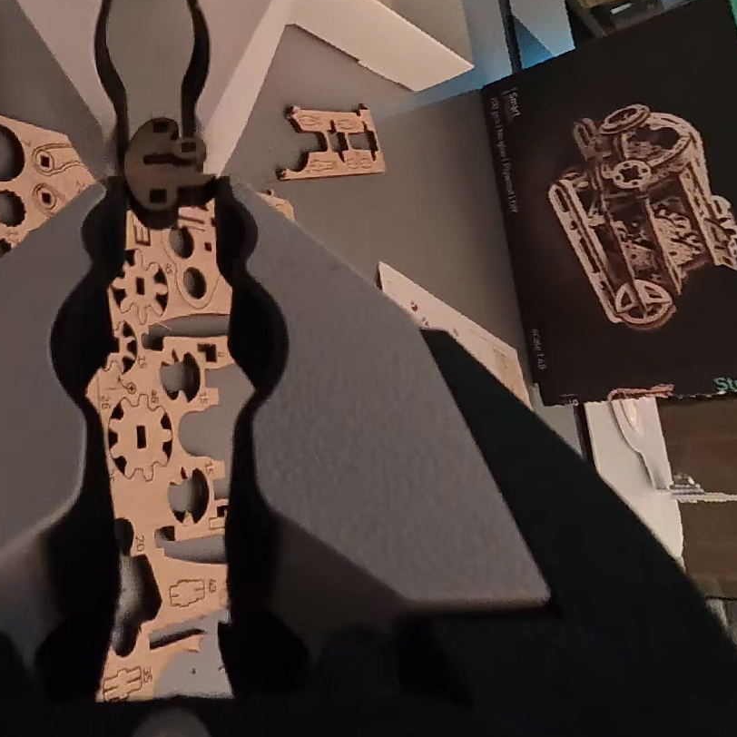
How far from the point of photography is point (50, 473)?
72 millimetres

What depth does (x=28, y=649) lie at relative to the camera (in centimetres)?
7.3

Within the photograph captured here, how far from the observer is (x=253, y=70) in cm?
14.0

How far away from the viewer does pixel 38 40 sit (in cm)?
12.1

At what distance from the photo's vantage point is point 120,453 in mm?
186

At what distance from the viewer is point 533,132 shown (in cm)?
45.4

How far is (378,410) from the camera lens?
8.8cm

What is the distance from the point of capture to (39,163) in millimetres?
173

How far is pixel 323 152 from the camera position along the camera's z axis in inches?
11.60
